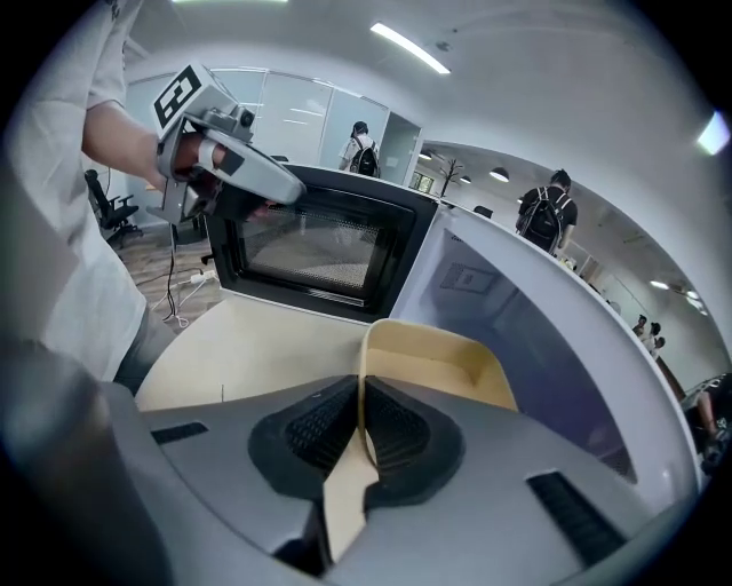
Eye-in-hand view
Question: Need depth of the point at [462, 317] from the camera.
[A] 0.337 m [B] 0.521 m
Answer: A

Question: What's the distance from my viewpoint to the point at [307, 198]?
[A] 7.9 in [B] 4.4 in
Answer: A

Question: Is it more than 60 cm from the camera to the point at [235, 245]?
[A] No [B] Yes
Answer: A

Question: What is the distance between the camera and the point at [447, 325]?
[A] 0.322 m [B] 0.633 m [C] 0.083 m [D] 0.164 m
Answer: A

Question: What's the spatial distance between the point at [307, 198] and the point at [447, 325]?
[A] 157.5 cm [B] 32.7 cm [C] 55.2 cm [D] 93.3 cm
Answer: B

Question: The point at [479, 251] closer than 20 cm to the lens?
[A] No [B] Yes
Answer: B

